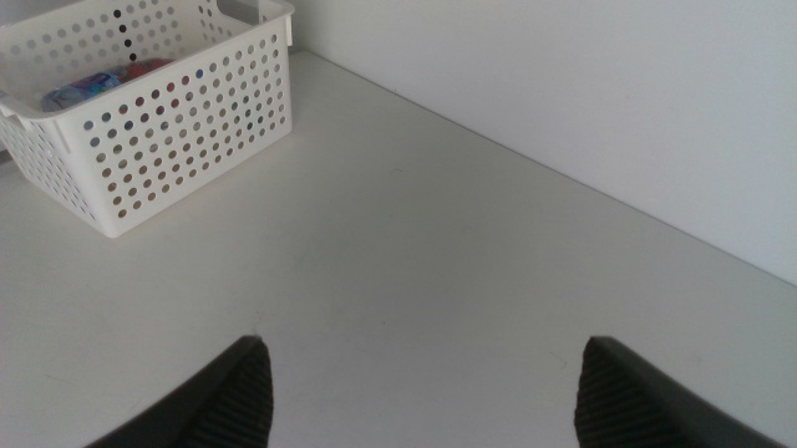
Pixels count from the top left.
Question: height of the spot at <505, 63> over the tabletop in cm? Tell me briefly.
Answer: Measured up from the tabletop, the spot at <505, 63> is at 10.4 cm.

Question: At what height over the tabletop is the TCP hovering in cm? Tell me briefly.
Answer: The tool tip's height over the tabletop is 28.3 cm.

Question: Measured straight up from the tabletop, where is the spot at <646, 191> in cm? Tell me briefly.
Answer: Relative to the tabletop, the height of the spot at <646, 191> is 2.4 cm.

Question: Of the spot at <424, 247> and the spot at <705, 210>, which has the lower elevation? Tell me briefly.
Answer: Of the spot at <424, 247> and the spot at <705, 210>, the spot at <424, 247> is lower.

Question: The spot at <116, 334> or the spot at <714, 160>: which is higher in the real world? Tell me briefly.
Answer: Of the spot at <116, 334> and the spot at <714, 160>, the spot at <714, 160> is higher.

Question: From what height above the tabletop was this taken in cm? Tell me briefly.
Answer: The lens's height over the tabletop is 38.7 cm.

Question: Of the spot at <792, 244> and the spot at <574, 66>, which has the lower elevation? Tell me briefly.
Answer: Of the spot at <792, 244> and the spot at <574, 66>, the spot at <792, 244> is lower.

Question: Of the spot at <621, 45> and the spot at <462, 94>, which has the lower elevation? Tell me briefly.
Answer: Of the spot at <621, 45> and the spot at <462, 94>, the spot at <462, 94> is lower.

